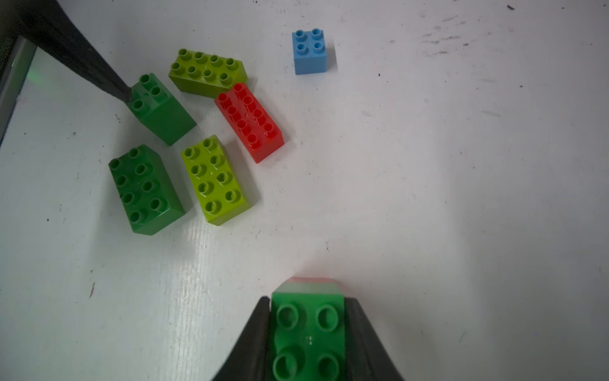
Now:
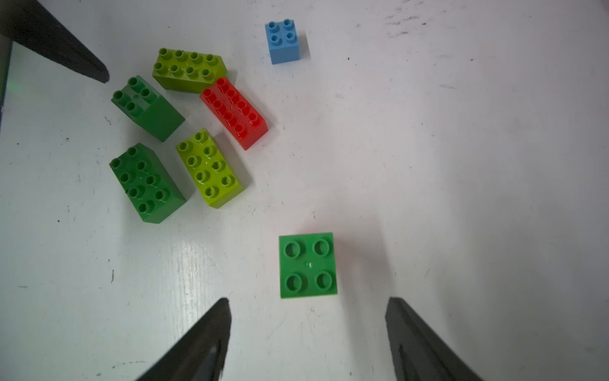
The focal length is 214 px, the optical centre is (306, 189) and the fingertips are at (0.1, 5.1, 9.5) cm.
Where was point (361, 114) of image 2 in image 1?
[392, 136]
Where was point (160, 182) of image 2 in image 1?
[158, 189]
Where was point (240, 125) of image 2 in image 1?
[254, 135]
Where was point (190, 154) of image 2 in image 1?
[194, 162]
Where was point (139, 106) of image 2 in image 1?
[146, 105]
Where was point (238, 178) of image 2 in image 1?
[245, 194]
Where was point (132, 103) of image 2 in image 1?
[139, 101]
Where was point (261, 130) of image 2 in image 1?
[276, 143]
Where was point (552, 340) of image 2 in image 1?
out of view
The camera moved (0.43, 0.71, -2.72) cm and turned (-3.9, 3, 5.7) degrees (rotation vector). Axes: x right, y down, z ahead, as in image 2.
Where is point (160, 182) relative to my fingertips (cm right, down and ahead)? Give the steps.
Match in image 1: (158, 189)
Lens distortion: small
Without the rotation = (158, 189) rotated by (3.9, -3, -5.7) degrees = (141, 190)
Shift in x = 141 − 160 = -19 px
Pixels from centre = 141 − 306 = -165 px
Depth = (focal length × move right − pixels from centre × move ahead) / shift = (214 × 0.43 − (-165) × (-2.72)) / (-19) = (92.02 − 448.8) / (-19) = -356.78 / (-19) = 18.8 cm
Right of the camera ≈ -13.0 cm
Down from the camera ≈ -0.6 cm
Offset = (right, down, depth) − fingertips = (-13.0, -0.6, 18.8) − (0.1, 5.1, 9.5) = (-13.1, -5.7, 9.3) cm
Between the fingers? no
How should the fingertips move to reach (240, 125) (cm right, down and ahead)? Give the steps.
Match in image 1: (254, 135)
Lens distortion: small
Without the rotation = (254, 135) rotated by (3.9, -3, -5.7) degrees = (235, 125)
Shift in x = 235 − 240 = -5 px, too small to triangulate
Depth by eye ≈ 20.1 cm
Right of the camera ≈ -6.3 cm
Down from the camera ≈ -5.6 cm
Offset = (right, down, depth) − fingertips = (-6.3, -5.6, 20.1) − (0.1, 5.1, 9.5) = (-6.4, -10.7, 10.6) cm
Between the fingers? no
